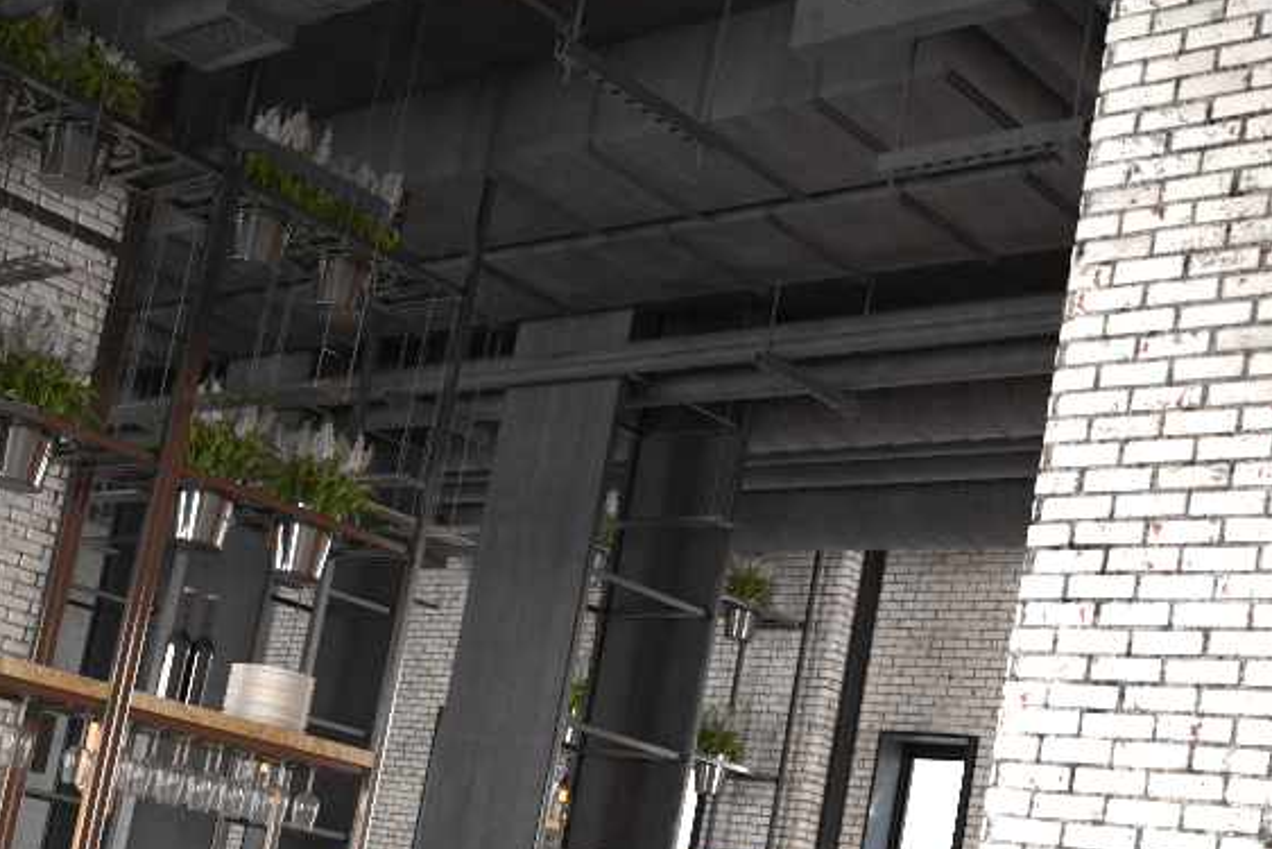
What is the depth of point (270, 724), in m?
8.043
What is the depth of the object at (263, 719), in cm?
806.3
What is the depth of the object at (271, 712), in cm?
806.7
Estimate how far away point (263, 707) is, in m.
8.050
